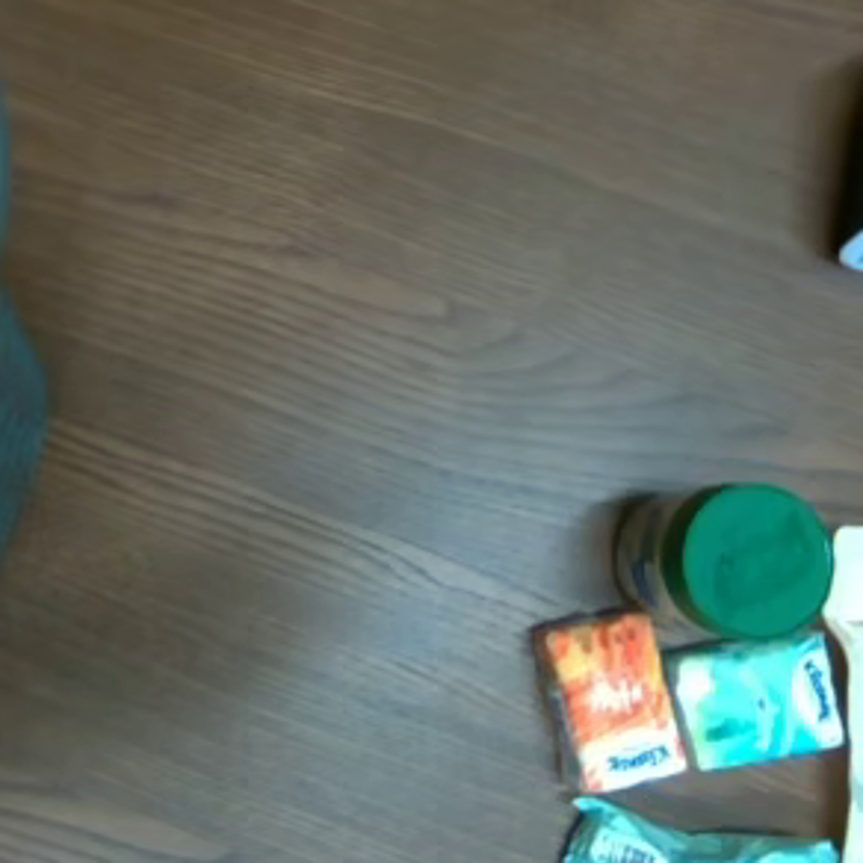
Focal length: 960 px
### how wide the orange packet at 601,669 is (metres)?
0.050 m

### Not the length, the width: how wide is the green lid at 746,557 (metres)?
0.070 m

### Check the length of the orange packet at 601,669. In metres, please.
0.077 m

